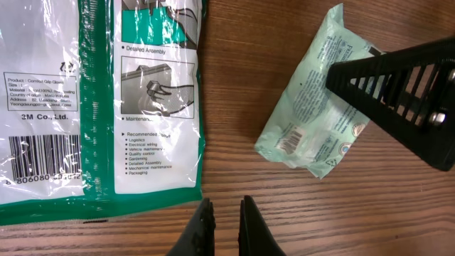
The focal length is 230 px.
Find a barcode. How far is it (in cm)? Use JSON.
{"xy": [46, 153], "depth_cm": 14.5}
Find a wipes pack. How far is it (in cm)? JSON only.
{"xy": [315, 125], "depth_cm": 18.9}
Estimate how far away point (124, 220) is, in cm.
18.9
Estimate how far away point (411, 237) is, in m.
0.323
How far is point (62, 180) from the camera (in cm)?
15.3
